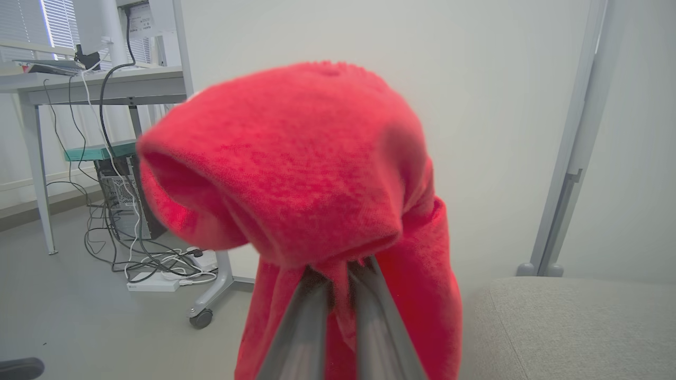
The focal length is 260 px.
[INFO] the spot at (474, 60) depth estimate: 57.2 cm
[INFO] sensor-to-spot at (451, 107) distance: 61.1 cm
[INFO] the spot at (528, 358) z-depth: 30.2 cm
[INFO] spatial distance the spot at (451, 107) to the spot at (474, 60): 10.8 cm
